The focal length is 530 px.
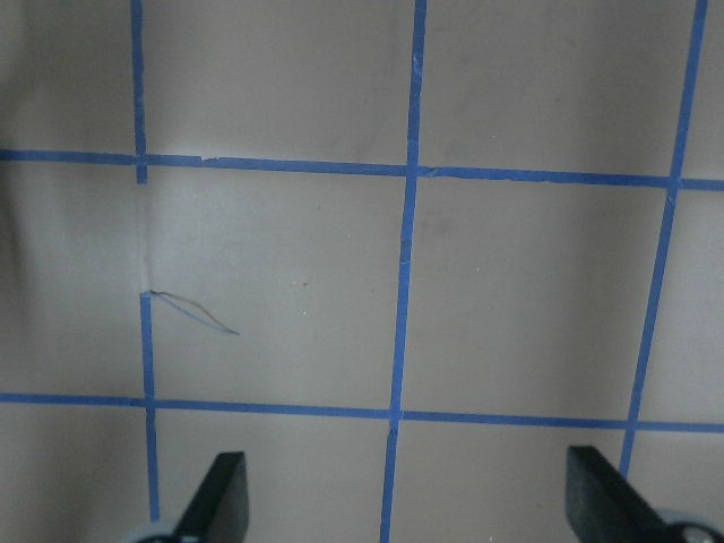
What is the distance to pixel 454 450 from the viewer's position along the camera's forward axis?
0.538m

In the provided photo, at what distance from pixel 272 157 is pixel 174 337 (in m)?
0.200

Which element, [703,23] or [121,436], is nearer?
[703,23]

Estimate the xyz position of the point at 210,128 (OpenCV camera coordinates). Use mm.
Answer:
(-137, -128, 472)

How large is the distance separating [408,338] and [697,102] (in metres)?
0.334

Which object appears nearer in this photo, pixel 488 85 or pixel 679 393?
pixel 488 85

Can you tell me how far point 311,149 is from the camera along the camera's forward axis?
1.558ft

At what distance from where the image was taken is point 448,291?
1.647ft

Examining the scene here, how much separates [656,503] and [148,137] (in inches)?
24.55

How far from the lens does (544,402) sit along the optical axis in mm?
525

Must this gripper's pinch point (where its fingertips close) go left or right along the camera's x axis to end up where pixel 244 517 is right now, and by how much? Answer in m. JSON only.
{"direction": "left", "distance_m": 0.044}

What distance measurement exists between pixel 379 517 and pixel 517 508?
0.145 meters

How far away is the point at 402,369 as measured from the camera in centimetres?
51.9

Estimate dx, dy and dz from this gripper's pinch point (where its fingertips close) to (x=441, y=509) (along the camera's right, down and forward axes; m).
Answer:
(0.069, 0.192, 0.392)

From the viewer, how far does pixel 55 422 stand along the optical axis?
0.535 m

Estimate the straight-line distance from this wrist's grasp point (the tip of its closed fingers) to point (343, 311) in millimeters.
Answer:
349

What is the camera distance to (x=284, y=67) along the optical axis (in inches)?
18.11

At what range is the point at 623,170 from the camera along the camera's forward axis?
18.73 inches

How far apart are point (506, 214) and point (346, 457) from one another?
0.955ft

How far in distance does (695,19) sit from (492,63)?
176 mm

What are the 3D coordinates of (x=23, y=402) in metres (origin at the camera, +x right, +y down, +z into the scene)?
(-0.346, 0.132, 0.531)

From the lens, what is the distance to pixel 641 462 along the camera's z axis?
53.8 cm

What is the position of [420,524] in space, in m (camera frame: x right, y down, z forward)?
(0.059, 0.267, 0.556)

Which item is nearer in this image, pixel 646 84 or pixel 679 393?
pixel 646 84

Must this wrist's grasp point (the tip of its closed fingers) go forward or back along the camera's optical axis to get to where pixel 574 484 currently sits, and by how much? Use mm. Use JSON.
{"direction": "back", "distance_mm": 20}
